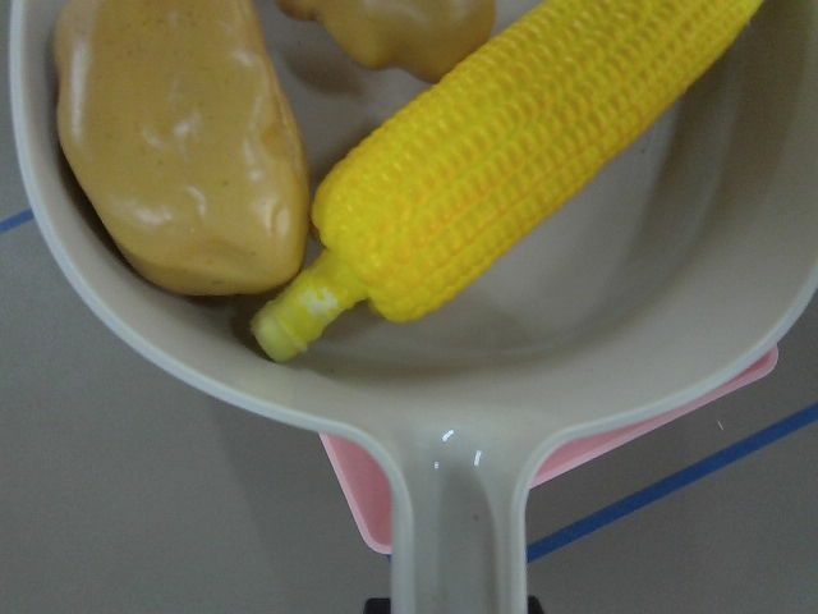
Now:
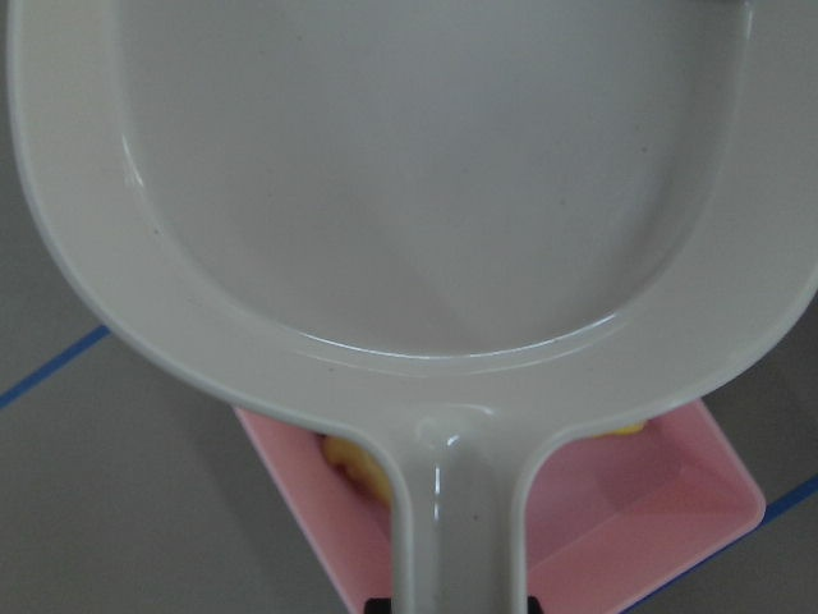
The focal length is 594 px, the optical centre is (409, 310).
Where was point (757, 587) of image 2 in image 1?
[756, 517]
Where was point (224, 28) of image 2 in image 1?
out of view
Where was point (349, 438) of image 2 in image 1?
moved
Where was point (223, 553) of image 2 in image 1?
[178, 407]
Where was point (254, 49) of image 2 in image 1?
out of view
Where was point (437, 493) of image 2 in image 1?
moved
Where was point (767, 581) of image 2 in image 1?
[767, 511]
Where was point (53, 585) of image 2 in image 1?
out of view
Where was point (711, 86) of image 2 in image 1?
out of view
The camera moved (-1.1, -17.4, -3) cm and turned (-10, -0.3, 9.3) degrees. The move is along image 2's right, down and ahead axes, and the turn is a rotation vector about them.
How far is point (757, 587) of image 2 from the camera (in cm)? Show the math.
In image 1: (756, 517)
Lens distortion: small
Corrected for the turn = (756, 517) rotated by (10, 0.3, -9.3) degrees = (767, 351)
Parallax in y = 351 − 587 = -236 px
Pixels from centre = 351 − 310 = 41 px
Depth = (focal length × move down − pixels from centre × move ahead) / parallax = (594 × (-17.4) − 41 × (-3)) / (-236) = (-10335.6 − (-123)) / (-236) = -10212.6 / (-236) = 43.3 cm
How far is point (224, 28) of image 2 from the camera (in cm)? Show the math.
In image 1: out of view, so can't triangulate
Estimated depth ≈ 18.1 cm
